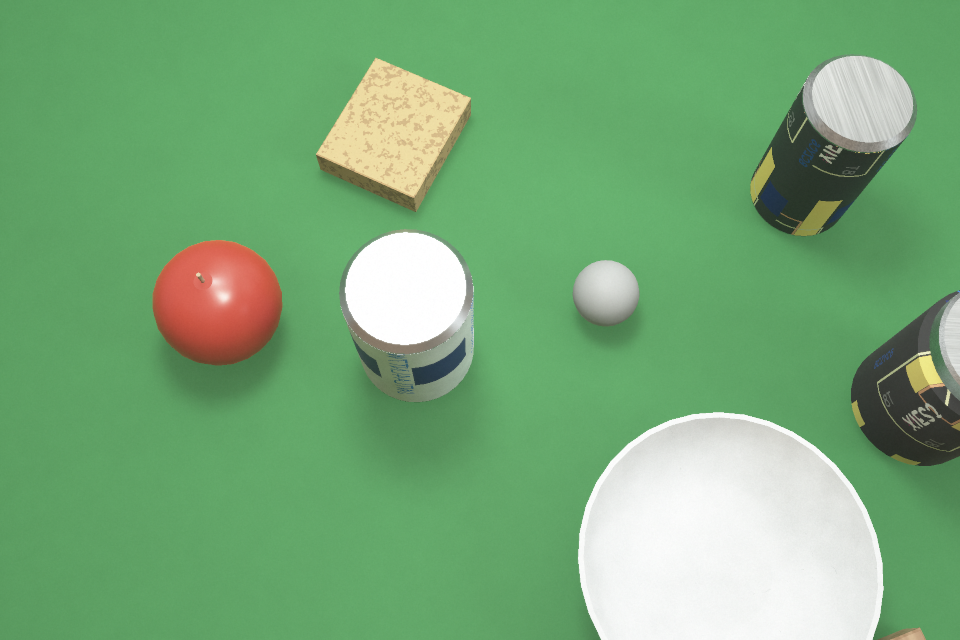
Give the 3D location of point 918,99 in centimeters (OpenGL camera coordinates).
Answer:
(31.8, 16.0, -69.3)

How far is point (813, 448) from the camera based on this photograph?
21.98 inches

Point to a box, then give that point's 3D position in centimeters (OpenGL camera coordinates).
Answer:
(394,134), at (-5.9, 12.7, -65.6)

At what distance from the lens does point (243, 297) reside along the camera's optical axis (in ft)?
1.87

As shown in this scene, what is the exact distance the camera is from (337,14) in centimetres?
71.6

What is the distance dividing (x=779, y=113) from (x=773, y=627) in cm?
35.6

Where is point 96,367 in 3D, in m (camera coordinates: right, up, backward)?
(-0.250, -0.031, -0.623)

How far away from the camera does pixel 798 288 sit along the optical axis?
2.110 ft

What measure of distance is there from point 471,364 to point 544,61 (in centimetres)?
23.9

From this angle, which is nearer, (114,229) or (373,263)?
(373,263)

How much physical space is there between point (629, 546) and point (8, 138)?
512mm

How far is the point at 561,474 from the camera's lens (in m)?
0.60

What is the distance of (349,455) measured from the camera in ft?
1.98

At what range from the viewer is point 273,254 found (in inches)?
25.59

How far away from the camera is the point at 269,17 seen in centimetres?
71.5

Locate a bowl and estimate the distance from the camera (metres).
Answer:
[728, 538], 0.583 metres

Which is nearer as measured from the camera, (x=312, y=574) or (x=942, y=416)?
(x=942, y=416)

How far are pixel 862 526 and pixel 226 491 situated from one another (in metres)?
0.38

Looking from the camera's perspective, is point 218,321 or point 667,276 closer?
point 218,321
